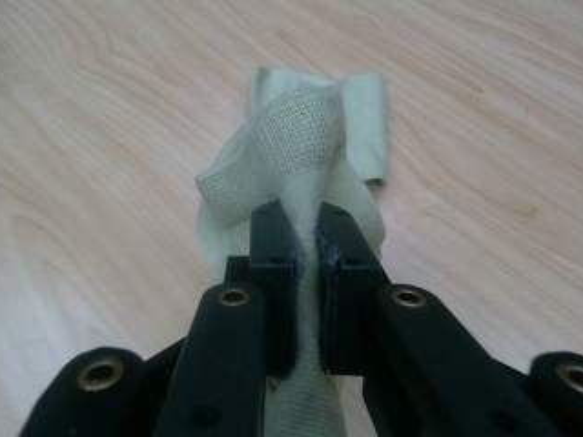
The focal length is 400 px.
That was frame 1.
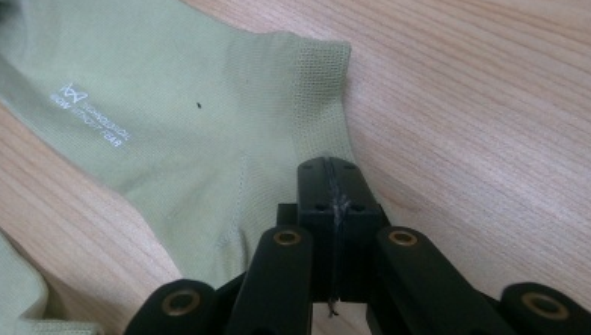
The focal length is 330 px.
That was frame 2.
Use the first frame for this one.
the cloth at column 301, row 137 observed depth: 9.6cm.
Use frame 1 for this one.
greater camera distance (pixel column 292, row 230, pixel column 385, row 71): Pixel column 385, row 71.
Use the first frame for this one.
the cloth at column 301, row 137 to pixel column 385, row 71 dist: 21.9cm.
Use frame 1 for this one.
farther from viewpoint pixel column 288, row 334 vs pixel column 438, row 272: Pixel column 438, row 272.
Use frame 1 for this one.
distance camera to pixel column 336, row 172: 11.6cm.
